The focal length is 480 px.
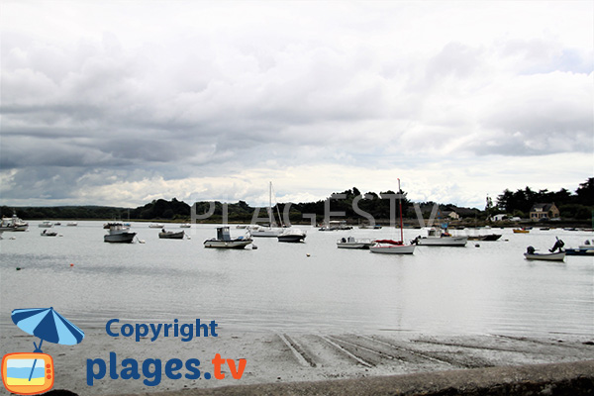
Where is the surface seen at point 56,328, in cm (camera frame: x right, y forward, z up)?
(-272, 543, -148)

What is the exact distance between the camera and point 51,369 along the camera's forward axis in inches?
178

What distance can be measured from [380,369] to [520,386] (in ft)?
23.0

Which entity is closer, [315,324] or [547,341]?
[547,341]

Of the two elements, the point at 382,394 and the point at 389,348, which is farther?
the point at 389,348

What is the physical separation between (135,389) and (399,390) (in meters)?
7.76

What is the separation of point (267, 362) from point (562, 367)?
8199mm

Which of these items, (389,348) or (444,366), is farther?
(389,348)

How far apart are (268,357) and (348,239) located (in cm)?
6615

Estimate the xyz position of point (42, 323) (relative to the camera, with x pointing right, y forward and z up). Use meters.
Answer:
(-2.84, 5.33, -1.39)

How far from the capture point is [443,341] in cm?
1395

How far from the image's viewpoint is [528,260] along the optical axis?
53656mm

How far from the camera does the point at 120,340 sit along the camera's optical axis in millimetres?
13914

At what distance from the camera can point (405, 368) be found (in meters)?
10.7

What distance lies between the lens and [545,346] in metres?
13.2

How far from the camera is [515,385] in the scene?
3.99 metres

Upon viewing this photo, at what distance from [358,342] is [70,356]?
7.66 metres

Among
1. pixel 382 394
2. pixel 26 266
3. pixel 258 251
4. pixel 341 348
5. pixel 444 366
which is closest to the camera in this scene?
pixel 382 394

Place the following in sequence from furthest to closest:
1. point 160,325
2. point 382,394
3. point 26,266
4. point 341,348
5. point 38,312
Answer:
point 26,266 > point 160,325 > point 341,348 > point 38,312 > point 382,394

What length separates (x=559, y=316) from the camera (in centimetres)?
1958

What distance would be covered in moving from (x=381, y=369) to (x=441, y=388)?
7186mm

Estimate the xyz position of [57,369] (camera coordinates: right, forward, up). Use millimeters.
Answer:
(-5499, 11016, -3951)

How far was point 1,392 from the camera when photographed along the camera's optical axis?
31.0 ft
